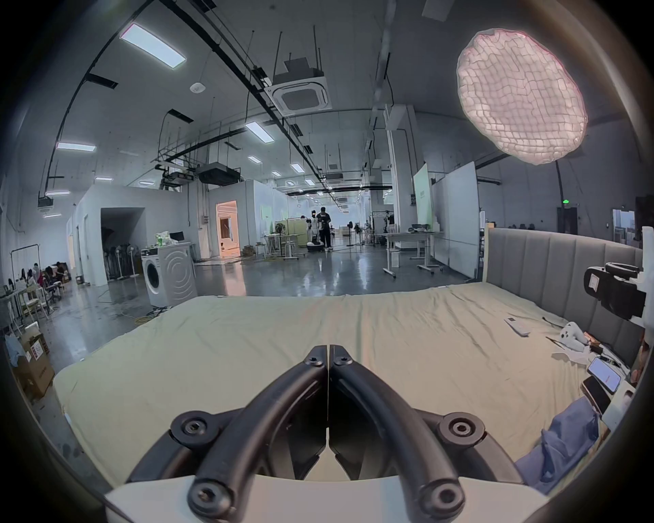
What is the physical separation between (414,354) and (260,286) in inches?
120.03

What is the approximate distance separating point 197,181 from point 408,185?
24.730 feet

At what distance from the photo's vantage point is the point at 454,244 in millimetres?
2948

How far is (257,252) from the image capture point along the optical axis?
21.184ft

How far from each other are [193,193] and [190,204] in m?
0.423

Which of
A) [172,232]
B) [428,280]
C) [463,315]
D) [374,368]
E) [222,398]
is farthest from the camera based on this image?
[172,232]

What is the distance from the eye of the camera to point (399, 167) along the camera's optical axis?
5.301m

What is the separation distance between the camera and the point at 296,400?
0.064 m

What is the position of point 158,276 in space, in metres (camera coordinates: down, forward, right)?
(0.177, 1.837, -2.124)

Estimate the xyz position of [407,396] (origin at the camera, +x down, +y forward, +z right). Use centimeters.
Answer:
(30.3, 34.4, 18.0)

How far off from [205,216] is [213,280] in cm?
419.3

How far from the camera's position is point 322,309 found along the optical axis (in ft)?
2.924

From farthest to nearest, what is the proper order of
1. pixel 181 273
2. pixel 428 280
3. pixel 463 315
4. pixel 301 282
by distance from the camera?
pixel 301 282 → pixel 428 280 → pixel 181 273 → pixel 463 315

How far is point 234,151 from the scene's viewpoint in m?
6.013

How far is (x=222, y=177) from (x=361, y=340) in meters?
7.436

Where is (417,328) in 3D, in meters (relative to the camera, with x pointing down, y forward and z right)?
(0.242, 0.635, 0.330)

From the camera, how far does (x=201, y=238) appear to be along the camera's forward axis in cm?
632.7

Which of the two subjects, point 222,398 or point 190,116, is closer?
point 222,398

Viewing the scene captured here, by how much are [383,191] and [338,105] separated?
11.579 ft

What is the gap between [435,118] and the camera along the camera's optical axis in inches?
194.26

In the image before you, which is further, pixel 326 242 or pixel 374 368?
pixel 326 242

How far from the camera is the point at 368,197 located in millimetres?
6893

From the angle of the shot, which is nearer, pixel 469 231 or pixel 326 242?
pixel 469 231
